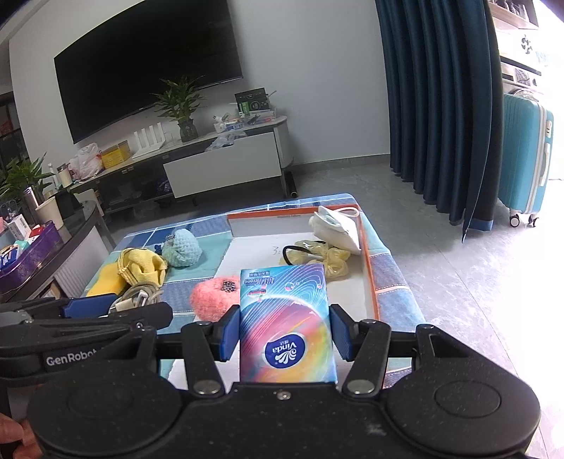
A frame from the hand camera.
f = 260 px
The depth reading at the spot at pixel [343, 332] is 0.3 feet.
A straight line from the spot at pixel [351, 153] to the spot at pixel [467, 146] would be 3.0 feet long.
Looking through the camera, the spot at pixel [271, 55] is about 4.1 feet away.
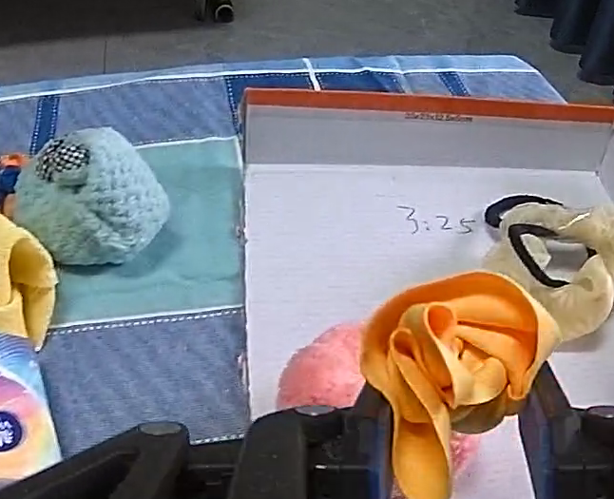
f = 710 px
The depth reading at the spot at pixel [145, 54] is 4.0 feet.
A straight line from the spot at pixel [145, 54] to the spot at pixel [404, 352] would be 3.9 feet long.
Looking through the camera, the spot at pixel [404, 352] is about 0.4 feet away.
